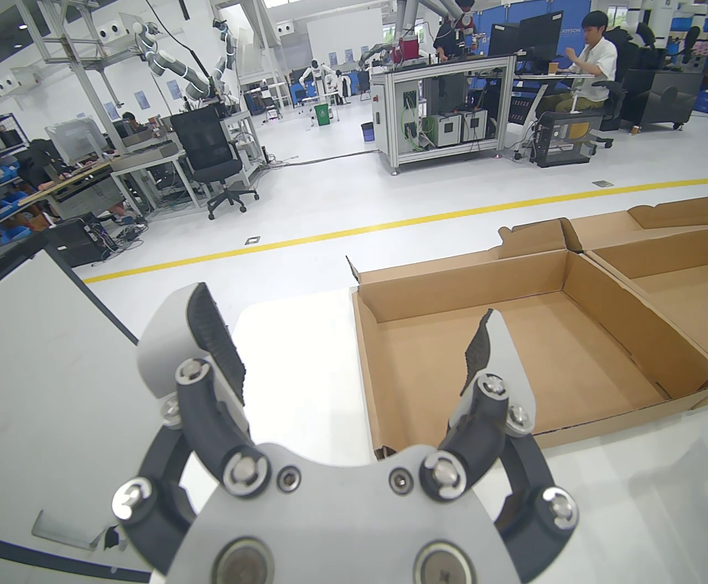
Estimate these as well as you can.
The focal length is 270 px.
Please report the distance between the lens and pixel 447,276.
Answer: Depth: 15.0 in.
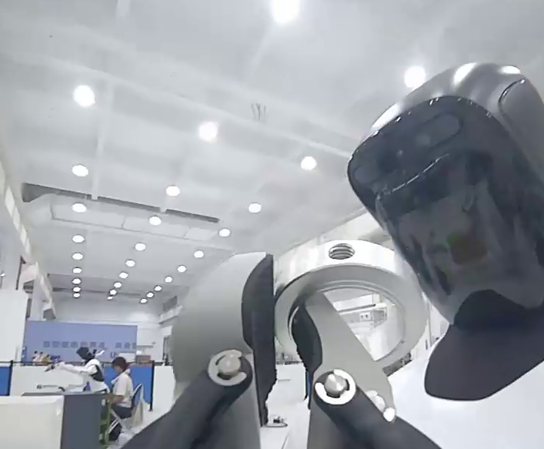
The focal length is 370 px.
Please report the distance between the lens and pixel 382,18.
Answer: Depth: 168.2 in.
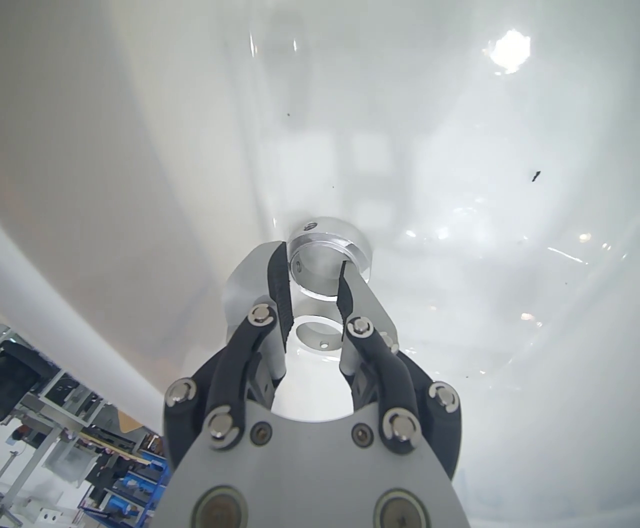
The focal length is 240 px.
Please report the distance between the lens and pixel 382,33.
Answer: Depth: 2.9 in.
